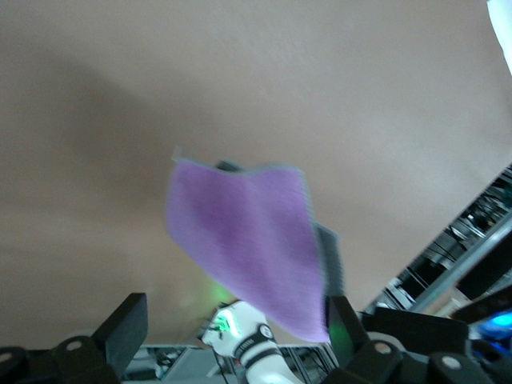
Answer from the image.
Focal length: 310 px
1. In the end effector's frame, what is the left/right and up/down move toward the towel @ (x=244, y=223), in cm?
The gripper should go 0.1 cm to the right and 4.0 cm up.
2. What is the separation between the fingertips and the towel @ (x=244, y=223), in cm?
About 6.0 cm from the towel @ (x=244, y=223).
